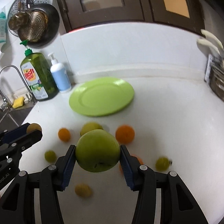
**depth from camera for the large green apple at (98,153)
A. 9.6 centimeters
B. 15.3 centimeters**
A

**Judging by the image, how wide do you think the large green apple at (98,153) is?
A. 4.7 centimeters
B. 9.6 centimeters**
A

